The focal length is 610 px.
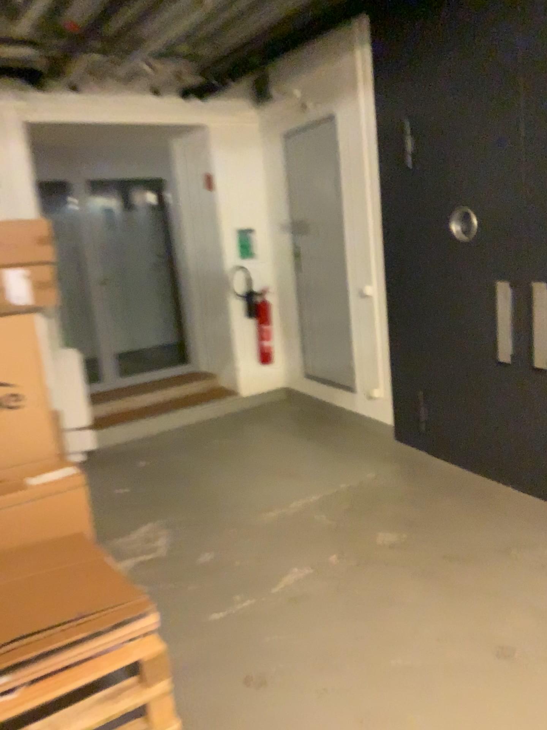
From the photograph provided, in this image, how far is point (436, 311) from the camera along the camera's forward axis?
401 cm

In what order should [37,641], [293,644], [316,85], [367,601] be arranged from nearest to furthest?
[37,641] → [293,644] → [367,601] → [316,85]

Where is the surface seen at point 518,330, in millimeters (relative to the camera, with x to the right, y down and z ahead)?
(1360, -144, 3365)

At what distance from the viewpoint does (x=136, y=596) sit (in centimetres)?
167

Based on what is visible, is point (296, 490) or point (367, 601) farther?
point (296, 490)

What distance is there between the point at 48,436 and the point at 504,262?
2537 millimetres

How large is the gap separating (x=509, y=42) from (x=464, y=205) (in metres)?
0.86

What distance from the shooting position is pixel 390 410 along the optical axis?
466 cm

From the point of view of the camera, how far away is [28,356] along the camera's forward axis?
8.29 feet

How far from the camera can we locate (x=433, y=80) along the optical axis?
3.67 metres

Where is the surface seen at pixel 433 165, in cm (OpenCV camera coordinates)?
(100, -119, 379)

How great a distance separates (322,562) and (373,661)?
2.47 feet

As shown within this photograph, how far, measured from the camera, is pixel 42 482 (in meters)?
2.50

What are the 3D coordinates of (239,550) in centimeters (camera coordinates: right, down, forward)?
(-17, 100, 317)

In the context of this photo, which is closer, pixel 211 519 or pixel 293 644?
pixel 293 644

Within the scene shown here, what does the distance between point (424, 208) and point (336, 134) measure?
3.87 ft

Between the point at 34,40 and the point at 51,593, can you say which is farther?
the point at 34,40

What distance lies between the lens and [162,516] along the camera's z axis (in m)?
3.65

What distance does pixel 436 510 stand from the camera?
343 centimetres

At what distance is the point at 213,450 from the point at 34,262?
213 centimetres

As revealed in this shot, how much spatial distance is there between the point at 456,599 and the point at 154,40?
11.7ft

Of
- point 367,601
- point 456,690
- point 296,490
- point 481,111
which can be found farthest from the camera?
point 296,490

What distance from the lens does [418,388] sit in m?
4.30
